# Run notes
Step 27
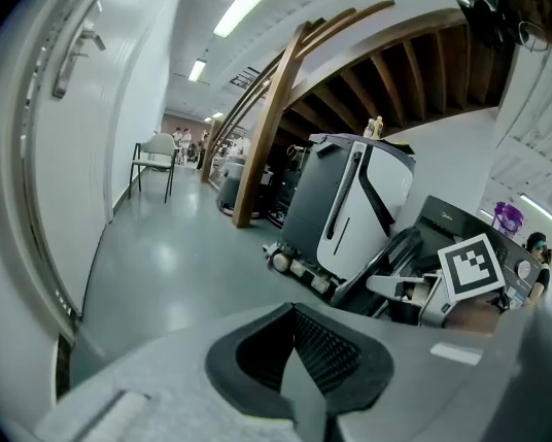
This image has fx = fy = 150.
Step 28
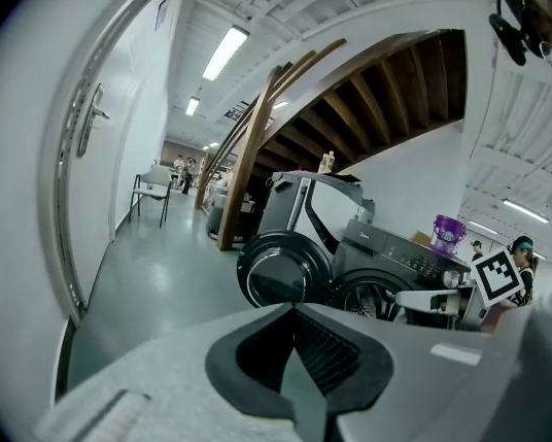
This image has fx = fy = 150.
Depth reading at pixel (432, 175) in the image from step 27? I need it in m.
Maybe 1.18 metres.
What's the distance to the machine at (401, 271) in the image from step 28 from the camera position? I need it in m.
The machine at (401, 271) in the image from step 28 sits about 0.46 metres away.
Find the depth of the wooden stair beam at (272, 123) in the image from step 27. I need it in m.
Estimated at 1.32 metres.
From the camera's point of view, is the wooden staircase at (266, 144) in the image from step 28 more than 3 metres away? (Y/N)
N
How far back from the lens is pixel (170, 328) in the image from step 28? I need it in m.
It's 0.70 metres away.
